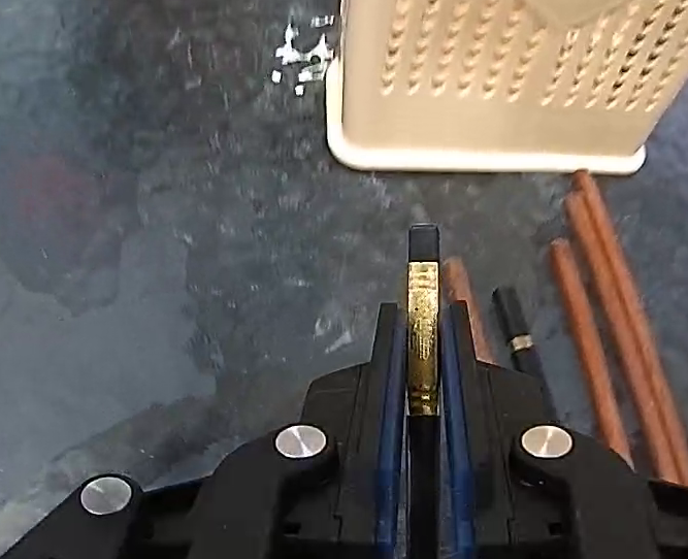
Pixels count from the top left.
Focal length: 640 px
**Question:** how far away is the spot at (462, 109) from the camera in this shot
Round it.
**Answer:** Along the camera's viewing axis, the spot at (462, 109) is 8 in out.

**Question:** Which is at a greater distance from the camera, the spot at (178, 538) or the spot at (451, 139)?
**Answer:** Measured from the camera, the farther of the spot at (178, 538) and the spot at (451, 139) is the spot at (451, 139).

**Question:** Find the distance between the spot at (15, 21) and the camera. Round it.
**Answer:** The spot at (15, 21) is at a depth of 11 in.

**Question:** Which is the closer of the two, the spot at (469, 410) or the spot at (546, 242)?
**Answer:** Depth-wise, of the spot at (469, 410) and the spot at (546, 242), the nearer is the spot at (469, 410).

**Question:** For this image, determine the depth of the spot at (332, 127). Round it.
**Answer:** The range from the camera to the spot at (332, 127) is 9 in.

